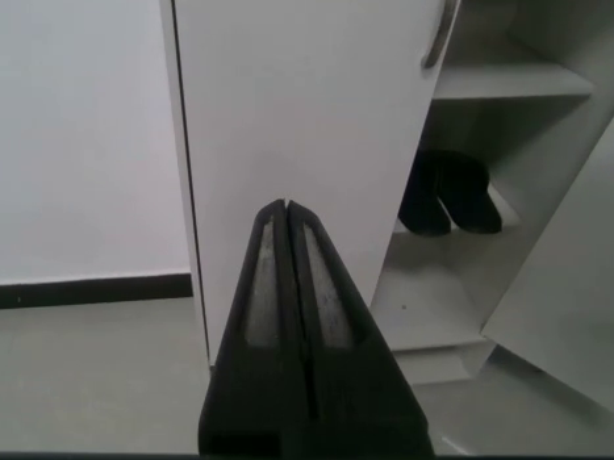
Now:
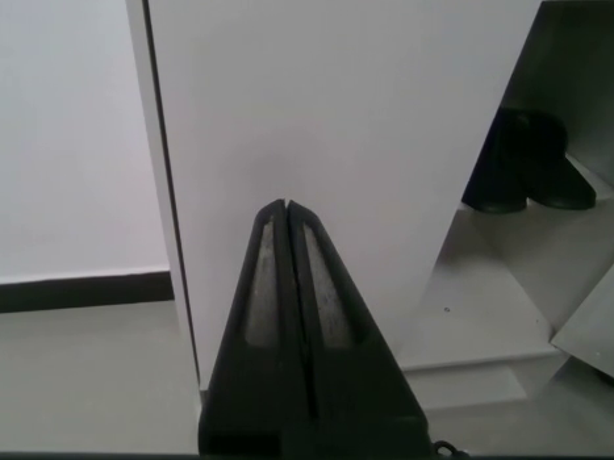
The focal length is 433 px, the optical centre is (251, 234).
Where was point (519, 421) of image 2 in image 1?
[463, 396]
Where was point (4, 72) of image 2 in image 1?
[66, 123]
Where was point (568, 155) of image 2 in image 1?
[490, 189]
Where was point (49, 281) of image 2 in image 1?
[85, 281]
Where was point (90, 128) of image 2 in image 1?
[127, 162]
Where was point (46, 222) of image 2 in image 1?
[87, 234]
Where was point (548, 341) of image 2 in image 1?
[479, 331]
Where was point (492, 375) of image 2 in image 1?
[442, 360]
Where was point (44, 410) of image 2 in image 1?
[84, 384]
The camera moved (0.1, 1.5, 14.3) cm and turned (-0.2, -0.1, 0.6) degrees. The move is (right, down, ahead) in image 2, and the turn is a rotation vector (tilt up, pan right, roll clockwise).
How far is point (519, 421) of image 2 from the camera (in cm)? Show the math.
Same point in image 1: (463, 396)
Lens distortion: small
Corrected for the turn = (463, 396) rotated by (0.2, 0.1, -0.6) degrees = (465, 392)
Disparity in x = 465 - 519 = -54 px
Pixels from centre = 465 - 251 = 214 px
Depth = (focal length * move right - pixels from centre * move ahead) / disparity = (433 * 0.1 - 214 * 14.3) / (-54) = (43.3 - 3060.2) / (-54) = -3016.9 / (-54) = 55.9 cm
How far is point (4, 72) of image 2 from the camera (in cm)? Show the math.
Same point in image 1: (66, 123)
Lens distortion: small
Corrected for the turn = (66, 123) rotated by (0.2, 0.1, -0.6) degrees = (66, 123)
Disparity in x = 66 - 4 = 62 px
Pixels from centre = 66 - 251 = -185 px
Depth = (focal length * move right - pixels from centre * move ahead) / disparity = (433 * 0.1 - (-185) * 14.3) / 62 = (43.3 - (-2645.5)) / 62 = 2688.8 / 62 = 43.4 cm
